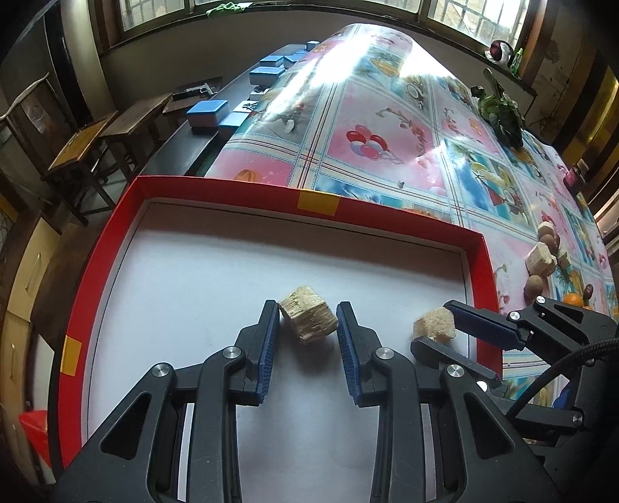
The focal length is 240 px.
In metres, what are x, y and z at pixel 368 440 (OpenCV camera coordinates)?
(0.035, 0.105, 0.099)

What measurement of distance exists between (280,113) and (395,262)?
6.64 inches

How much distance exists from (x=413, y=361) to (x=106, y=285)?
0.206m

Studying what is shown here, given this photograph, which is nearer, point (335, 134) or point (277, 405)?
point (277, 405)

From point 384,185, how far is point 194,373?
0.653ft

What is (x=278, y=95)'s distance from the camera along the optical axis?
211 mm

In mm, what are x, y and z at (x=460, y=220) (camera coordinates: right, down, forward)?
(144, -30, 189)

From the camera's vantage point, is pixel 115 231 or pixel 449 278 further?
pixel 449 278

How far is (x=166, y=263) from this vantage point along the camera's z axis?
0.453ft

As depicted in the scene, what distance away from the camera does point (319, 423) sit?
104 millimetres

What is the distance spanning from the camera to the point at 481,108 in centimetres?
32.8

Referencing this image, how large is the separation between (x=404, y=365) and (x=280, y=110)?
226mm

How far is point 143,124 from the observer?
2.567 feet

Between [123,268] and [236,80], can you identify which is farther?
[236,80]

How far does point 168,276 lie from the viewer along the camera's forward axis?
0.134 m

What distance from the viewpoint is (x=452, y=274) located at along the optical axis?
0.156 meters

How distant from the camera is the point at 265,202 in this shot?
15.2 centimetres

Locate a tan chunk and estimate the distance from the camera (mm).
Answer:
[308, 319], 108 mm
